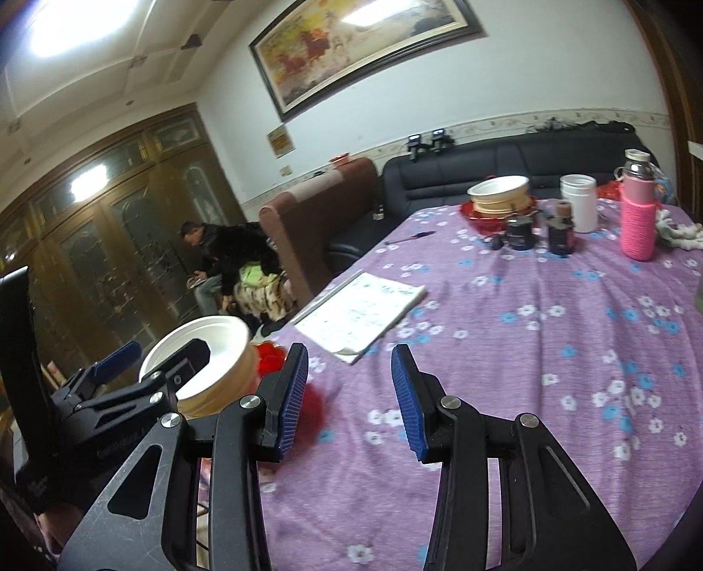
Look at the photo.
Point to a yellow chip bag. The camera can't see the yellow chip bag from here.
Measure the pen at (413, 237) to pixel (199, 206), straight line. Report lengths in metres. My estimate is 3.06 m.
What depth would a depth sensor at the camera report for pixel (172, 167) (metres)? Approximately 2.50 m.
